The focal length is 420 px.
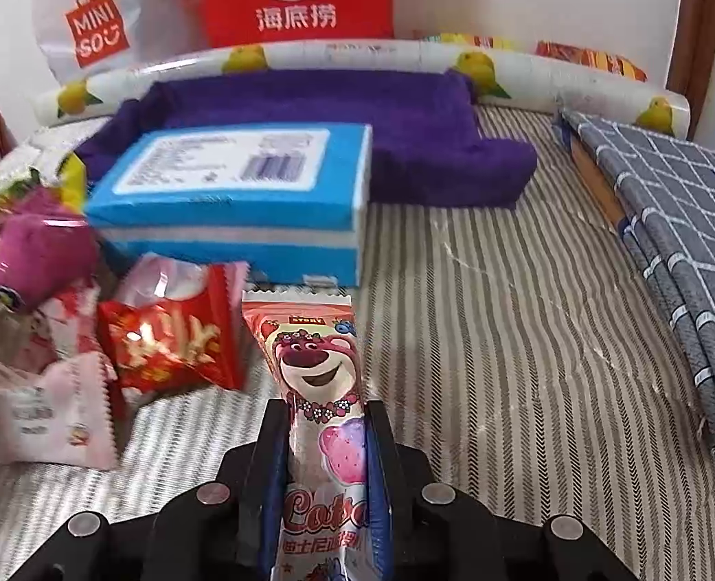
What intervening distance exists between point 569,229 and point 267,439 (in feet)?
0.921

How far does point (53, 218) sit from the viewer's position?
18.6 centimetres

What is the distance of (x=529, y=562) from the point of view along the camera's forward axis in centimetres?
6.2

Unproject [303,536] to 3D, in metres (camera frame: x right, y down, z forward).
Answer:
(-0.012, 0.059, 0.088)

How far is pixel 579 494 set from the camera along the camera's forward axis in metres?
0.154

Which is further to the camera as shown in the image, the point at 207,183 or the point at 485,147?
the point at 485,147

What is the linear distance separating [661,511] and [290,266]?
23.3 cm

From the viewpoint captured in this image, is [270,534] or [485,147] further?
[485,147]

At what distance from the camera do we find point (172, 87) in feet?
1.378

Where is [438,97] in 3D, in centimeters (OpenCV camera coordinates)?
(8.3, -19.2, 38.6)

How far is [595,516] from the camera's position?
0.145 metres

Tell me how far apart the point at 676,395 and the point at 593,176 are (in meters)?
0.199

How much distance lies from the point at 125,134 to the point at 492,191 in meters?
0.337

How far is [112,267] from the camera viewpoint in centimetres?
22.2

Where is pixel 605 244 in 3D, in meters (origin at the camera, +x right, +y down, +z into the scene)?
(0.188, -0.036, 0.279)

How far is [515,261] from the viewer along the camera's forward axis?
0.266 metres

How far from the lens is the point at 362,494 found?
0.097 meters

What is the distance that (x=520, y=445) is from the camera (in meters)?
0.176

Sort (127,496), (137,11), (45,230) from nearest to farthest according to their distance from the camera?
(127,496)
(45,230)
(137,11)

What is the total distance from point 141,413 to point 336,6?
18.00 inches

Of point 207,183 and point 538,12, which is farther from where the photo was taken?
point 538,12

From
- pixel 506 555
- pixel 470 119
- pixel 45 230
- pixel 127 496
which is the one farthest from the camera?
pixel 470 119

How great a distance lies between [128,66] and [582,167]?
1.729ft
